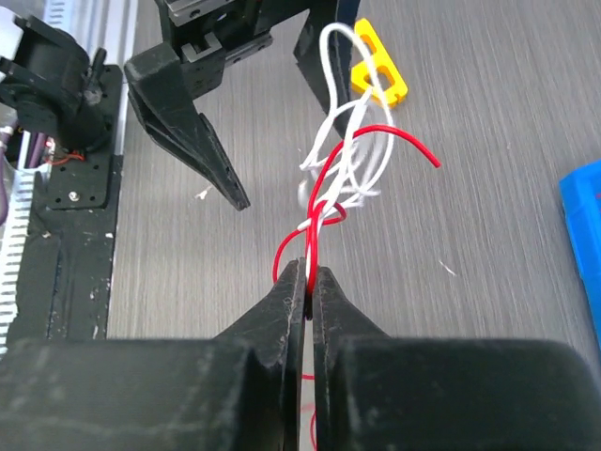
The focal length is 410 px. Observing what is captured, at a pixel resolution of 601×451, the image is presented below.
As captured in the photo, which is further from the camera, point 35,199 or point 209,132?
point 35,199

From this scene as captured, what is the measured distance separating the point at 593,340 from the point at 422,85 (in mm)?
358

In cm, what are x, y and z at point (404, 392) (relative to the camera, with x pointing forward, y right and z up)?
(3.1, 0.8, -1.3)

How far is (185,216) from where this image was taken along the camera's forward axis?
48.0 cm

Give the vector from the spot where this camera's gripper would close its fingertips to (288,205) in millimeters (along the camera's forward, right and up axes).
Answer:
(329, -16, 41)

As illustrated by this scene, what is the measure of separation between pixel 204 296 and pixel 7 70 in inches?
10.82

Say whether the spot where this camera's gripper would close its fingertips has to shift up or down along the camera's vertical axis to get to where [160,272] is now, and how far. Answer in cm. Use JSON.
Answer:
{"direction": "down", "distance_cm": 3.6}

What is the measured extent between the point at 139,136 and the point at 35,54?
0.149m

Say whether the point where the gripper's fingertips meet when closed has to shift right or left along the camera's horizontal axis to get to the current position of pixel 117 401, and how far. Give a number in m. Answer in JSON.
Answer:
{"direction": "left", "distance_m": 0.017}

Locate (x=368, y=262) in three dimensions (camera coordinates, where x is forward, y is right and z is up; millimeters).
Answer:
(453, 77, -42)

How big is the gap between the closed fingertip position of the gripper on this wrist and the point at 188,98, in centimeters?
11.4

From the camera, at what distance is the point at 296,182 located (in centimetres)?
48.8

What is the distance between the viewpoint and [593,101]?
0.506 m

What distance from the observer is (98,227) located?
479 mm

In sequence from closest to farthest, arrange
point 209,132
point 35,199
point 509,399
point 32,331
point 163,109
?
1. point 509,399
2. point 163,109
3. point 209,132
4. point 32,331
5. point 35,199

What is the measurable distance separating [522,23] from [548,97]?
0.397 ft

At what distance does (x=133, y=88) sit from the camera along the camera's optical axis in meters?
0.182

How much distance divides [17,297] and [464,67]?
23.87 inches

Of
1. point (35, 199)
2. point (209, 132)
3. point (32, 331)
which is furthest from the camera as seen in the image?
point (35, 199)

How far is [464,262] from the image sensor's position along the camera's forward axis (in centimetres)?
44.8

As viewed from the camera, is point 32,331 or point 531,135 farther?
point 531,135

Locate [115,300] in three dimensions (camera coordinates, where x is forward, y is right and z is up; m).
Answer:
(0.452, -0.203, -0.082)

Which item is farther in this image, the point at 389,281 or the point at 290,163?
the point at 290,163

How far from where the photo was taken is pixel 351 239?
46.2 centimetres

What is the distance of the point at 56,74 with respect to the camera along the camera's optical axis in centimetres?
39.1

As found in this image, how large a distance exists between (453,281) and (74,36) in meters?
0.590

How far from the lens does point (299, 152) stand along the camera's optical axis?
50.0 centimetres
